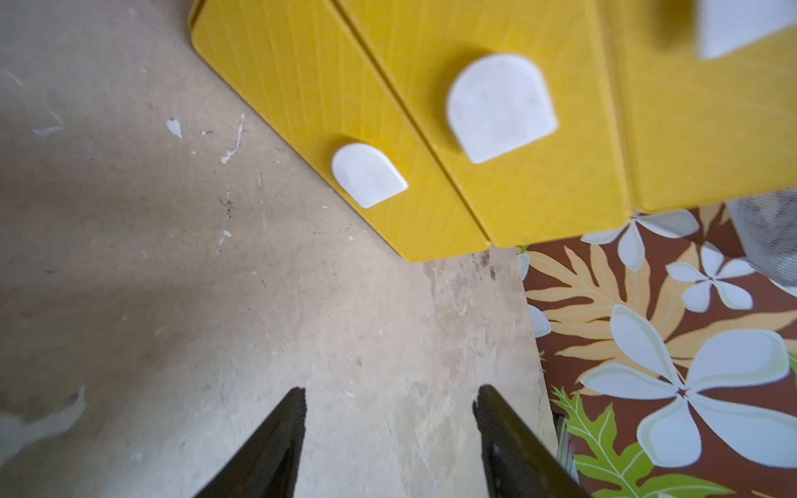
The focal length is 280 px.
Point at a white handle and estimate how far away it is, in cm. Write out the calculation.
Position in the image: (499, 115)
Endpoints: (478, 59), (516, 148)
Size in the image = √((516 - 478)² + (148 - 59)²) = 97 px
Actual size ≈ 3.2 cm
Distance = focal length · actual size / size in the image = 280 · 3.2 / 97 = 9.2 cm
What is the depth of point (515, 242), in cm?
16.4
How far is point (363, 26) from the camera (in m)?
0.099
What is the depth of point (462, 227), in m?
0.174
